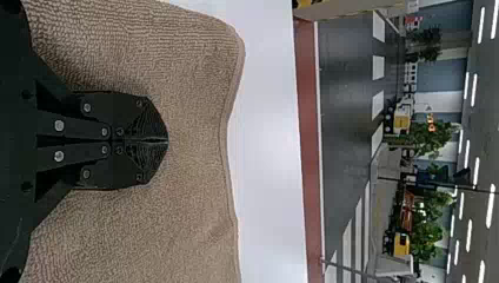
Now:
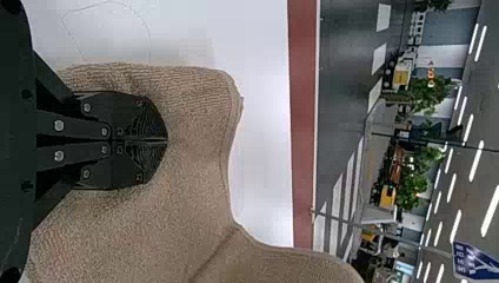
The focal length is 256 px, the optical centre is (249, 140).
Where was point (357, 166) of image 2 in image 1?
[365, 213]
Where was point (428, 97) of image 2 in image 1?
[431, 140]
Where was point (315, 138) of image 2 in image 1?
[321, 183]
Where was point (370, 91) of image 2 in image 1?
[372, 136]
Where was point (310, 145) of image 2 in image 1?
[316, 190]
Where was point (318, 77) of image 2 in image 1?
[320, 122]
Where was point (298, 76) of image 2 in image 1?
[301, 121]
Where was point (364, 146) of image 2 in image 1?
[371, 191]
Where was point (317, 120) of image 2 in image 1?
[321, 165]
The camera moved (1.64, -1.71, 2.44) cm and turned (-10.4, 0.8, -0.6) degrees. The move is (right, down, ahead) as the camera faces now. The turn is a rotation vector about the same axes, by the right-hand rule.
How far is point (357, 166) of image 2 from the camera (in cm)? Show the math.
Same point in image 1: (365, 213)
Lens distortion: small
With the camera's turn undone = (365, 213) rotated by (10.4, -0.8, 0.6) degrees = (356, 166)
Shift in x = 356 - 357 = -1 px, too small to triangulate
Estimated depth ≈ 533.4 cm
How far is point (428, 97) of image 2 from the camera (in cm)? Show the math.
Same point in image 1: (431, 140)
Lens distortion: small
With the camera's turn undone = (431, 140) rotated by (10.4, -0.8, 0.6) degrees = (429, 95)
Shift in y = 95 - 97 = -2 px, too small to triangulate
Estimated depth ≈ 749.2 cm
